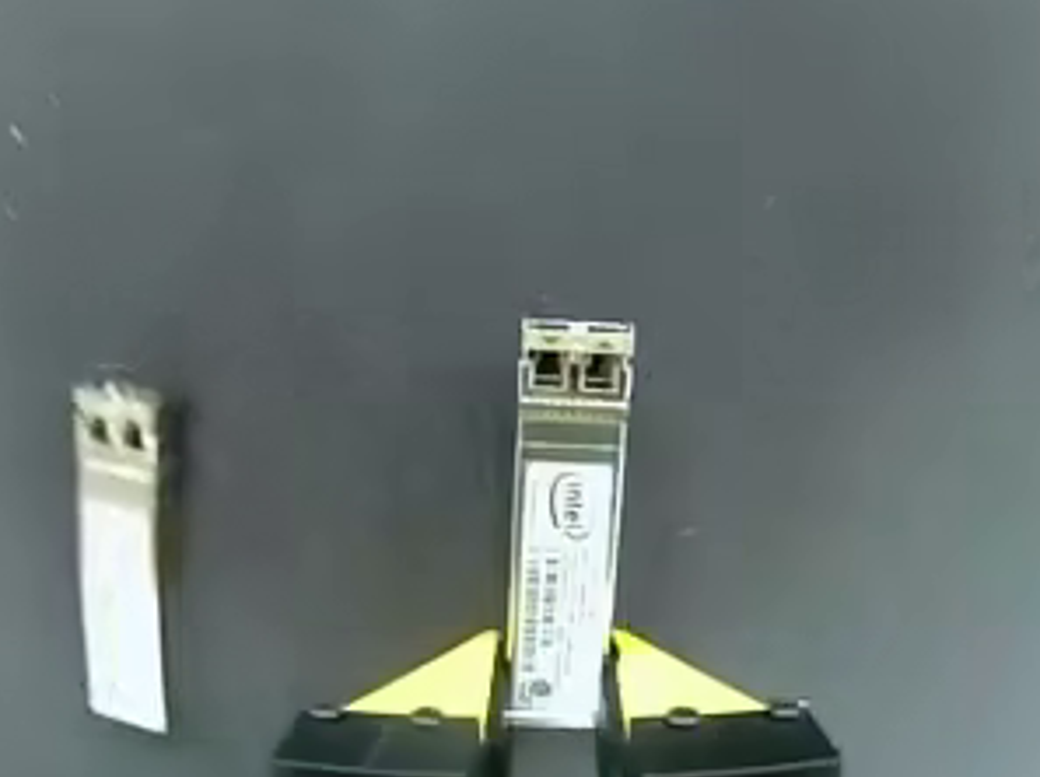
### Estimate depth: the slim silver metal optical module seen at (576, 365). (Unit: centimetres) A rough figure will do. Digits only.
10

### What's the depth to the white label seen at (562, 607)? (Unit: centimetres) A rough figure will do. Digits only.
10

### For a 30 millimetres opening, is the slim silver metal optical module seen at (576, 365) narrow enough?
Yes

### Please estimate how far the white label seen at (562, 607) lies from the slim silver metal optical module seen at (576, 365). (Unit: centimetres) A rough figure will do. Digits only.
3

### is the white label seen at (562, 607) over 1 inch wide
No

